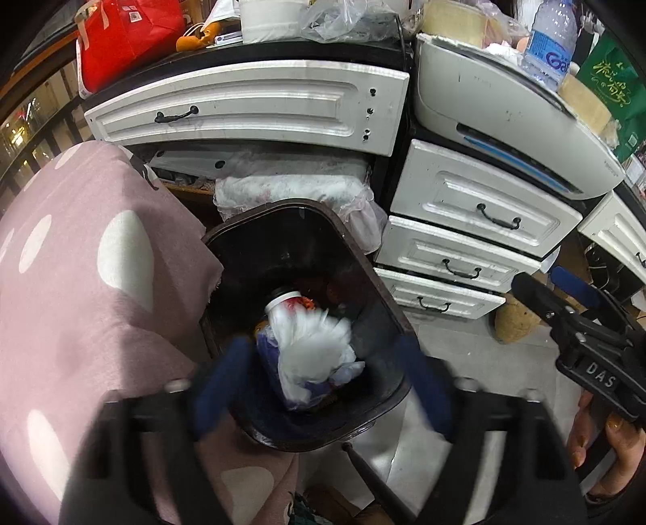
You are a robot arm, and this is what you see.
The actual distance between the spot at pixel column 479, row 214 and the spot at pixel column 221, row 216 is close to 56.7 cm.
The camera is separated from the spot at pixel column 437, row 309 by 69.3 cm.
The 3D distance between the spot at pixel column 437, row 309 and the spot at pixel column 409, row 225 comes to 34.4 cm.
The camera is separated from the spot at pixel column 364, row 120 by 31.1 cm.
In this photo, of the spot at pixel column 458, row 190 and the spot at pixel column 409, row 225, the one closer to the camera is the spot at pixel column 458, row 190.
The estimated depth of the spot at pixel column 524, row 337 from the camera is 76.1 cm.
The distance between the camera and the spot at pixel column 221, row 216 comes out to 54.3 cm.
